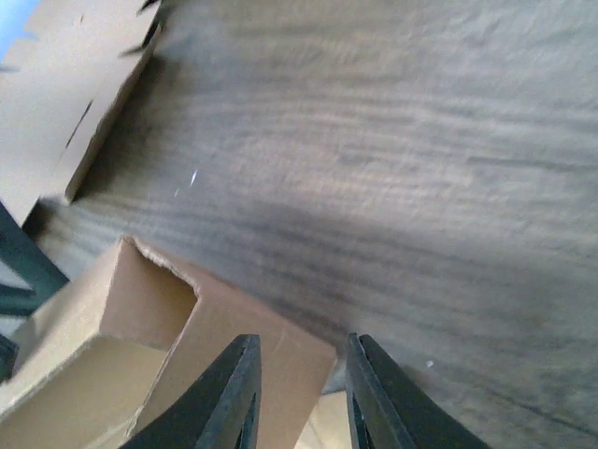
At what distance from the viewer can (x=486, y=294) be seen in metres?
0.158

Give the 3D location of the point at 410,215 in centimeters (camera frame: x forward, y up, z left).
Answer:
(18.7, 0.5, -5.8)

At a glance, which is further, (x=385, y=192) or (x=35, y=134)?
(x=35, y=134)

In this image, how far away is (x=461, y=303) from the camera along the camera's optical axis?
161 millimetres

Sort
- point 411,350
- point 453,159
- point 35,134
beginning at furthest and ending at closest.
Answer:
point 35,134, point 453,159, point 411,350

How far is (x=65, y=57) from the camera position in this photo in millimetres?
485

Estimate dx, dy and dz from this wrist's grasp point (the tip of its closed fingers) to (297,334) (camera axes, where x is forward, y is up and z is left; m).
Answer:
(0.051, -0.010, 0.001)

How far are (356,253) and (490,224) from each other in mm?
65

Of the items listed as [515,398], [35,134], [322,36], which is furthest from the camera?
[35,134]

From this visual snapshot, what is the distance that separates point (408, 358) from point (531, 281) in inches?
2.42

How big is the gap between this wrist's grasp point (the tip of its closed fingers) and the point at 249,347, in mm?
17

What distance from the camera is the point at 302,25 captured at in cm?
28.8

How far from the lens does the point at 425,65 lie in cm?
21.9

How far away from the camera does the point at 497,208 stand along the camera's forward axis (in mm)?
169

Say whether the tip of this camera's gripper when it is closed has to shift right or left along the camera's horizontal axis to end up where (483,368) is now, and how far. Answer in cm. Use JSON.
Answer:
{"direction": "right", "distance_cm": 7.5}

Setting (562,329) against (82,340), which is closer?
(82,340)

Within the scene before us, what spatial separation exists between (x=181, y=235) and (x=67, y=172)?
195 millimetres

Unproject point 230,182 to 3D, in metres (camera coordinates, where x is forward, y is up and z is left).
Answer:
(0.256, 0.029, 0.047)

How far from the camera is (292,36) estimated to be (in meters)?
0.288

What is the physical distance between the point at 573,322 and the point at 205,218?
0.210 metres

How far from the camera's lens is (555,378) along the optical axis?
0.137 metres

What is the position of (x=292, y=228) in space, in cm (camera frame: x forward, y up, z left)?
(21.7, -0.3, 0.3)

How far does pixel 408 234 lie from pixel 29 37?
691mm

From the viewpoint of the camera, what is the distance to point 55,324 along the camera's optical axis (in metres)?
0.126

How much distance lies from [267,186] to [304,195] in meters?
0.029

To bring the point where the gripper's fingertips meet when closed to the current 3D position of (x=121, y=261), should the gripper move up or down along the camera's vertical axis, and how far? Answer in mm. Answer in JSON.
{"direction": "up", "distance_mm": 21}
